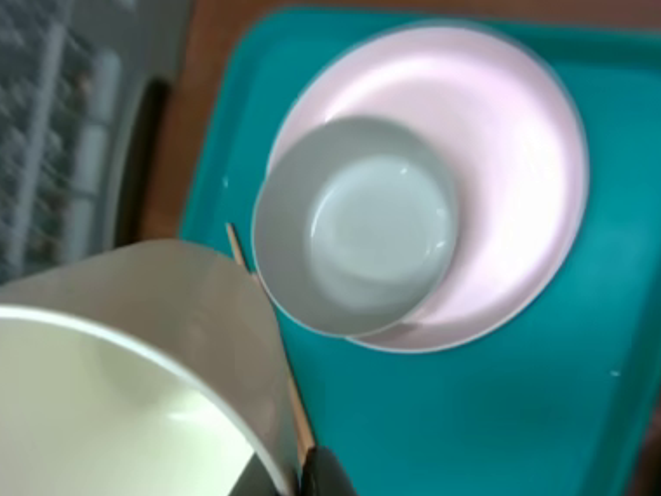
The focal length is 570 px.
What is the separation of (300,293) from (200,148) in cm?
15.8

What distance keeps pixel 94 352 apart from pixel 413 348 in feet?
0.678

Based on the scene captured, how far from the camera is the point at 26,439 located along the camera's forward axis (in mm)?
118

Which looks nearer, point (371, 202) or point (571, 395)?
point (571, 395)

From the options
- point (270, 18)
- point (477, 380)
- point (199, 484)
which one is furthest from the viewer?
point (270, 18)

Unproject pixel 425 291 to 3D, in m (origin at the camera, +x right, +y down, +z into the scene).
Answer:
(0.052, 0.024, 0.318)

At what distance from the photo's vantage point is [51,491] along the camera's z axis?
0.119m

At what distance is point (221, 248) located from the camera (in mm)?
401

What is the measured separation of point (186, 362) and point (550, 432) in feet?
0.890

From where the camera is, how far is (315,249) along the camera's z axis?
360 mm

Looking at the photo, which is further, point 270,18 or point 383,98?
point 270,18

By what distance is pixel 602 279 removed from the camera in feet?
0.969

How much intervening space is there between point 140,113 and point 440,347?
28.2cm

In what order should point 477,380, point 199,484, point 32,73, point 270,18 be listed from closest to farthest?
point 199,484 < point 477,380 < point 270,18 < point 32,73

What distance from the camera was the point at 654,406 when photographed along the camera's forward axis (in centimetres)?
27.6

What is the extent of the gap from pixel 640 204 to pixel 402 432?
0.176m

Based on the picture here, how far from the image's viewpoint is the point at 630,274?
29.0cm

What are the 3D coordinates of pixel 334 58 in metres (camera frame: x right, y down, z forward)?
(0.002, -0.126, 0.380)

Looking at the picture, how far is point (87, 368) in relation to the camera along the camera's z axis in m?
0.136

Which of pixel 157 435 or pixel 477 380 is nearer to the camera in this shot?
pixel 157 435

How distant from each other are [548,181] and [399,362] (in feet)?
0.426

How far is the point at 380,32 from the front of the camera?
0.360 metres

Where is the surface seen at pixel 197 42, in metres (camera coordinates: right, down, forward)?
(-0.104, -0.160, 0.440)
